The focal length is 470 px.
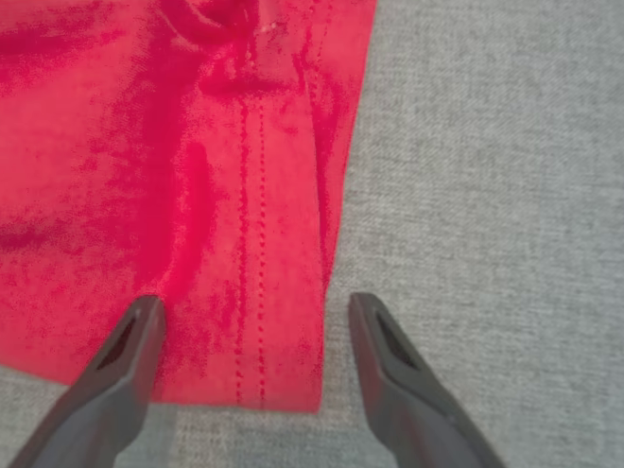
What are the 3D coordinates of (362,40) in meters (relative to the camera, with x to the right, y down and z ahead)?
(0.013, -0.053, 0.135)

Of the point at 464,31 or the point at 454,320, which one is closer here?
the point at 454,320

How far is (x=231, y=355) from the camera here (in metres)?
0.106

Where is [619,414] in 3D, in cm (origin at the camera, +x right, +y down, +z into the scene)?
(7.1, 4.2, 11.5)

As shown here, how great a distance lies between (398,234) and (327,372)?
38 millimetres

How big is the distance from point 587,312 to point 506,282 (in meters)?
0.020

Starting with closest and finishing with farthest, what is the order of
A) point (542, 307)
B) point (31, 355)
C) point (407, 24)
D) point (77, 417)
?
1. point (77, 417)
2. point (31, 355)
3. point (542, 307)
4. point (407, 24)

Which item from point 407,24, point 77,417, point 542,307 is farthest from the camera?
point 407,24

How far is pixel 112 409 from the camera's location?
7.1cm

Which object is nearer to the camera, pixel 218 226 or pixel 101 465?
pixel 101 465

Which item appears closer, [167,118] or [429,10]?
[167,118]

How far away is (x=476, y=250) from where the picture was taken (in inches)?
4.81

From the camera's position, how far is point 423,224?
12.3cm

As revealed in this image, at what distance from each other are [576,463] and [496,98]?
0.305 ft

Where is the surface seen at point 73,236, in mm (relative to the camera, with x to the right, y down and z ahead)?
(-57, 0, 105)

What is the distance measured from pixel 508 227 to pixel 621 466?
0.060m

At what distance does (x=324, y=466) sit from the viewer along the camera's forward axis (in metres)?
0.103

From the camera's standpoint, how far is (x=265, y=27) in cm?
12.6

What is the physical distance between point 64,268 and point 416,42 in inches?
4.47

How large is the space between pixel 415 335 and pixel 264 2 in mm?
94

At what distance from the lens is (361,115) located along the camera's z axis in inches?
5.15

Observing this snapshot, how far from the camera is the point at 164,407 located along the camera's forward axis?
10.3cm

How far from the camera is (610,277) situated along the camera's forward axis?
12.4 centimetres
